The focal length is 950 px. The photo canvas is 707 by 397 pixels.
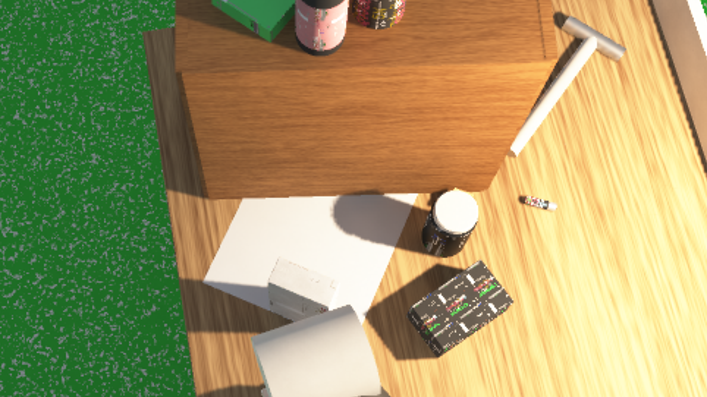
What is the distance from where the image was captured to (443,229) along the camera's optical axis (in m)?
1.43

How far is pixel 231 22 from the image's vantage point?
1.19 m

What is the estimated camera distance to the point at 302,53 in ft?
3.86

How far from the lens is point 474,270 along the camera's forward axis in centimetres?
147.2

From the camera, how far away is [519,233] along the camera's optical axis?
1566 mm

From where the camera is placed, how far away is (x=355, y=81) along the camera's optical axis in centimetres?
120.4

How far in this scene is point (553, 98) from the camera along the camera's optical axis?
163.1cm

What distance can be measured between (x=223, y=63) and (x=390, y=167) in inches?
15.48

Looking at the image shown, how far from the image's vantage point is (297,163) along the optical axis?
1.43 metres

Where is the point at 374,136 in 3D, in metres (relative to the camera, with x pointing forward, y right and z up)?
(1.362, 0.029, 0.087)

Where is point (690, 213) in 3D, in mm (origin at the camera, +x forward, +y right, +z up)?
(1598, 543, -26)

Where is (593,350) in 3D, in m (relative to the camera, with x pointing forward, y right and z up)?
(1.503, 0.372, -0.238)

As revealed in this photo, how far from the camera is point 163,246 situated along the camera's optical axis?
233.6 cm

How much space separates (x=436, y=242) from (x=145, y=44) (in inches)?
24.27
